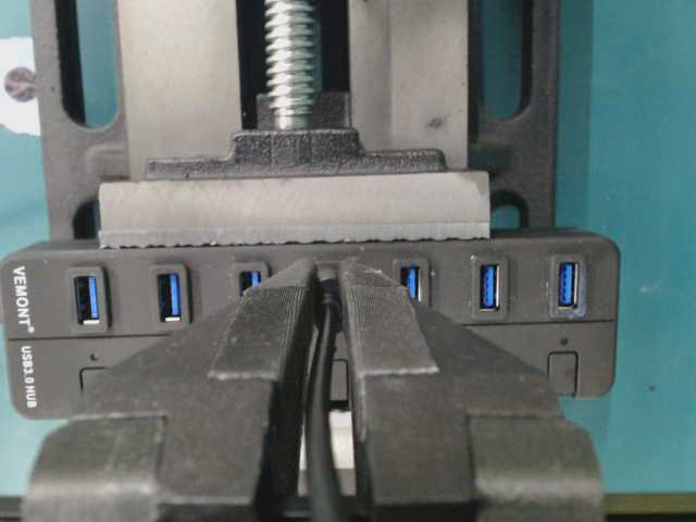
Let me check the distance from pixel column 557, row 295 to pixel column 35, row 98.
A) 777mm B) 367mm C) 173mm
C)
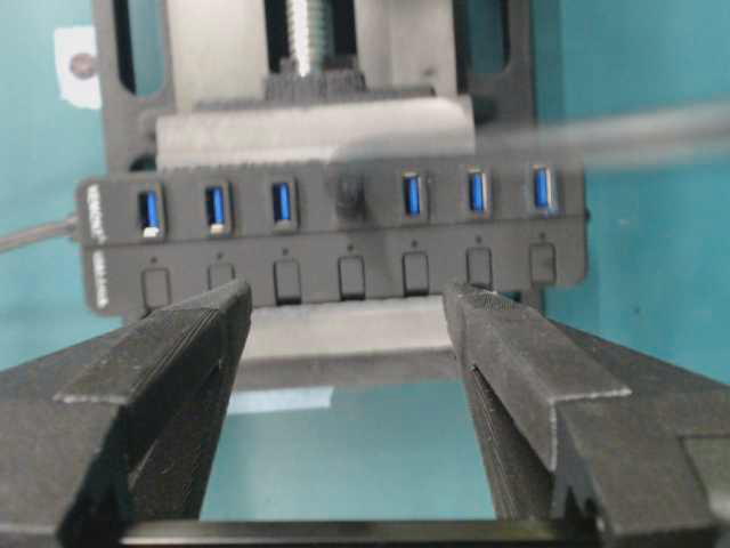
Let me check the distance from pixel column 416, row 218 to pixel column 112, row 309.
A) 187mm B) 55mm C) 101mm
C)
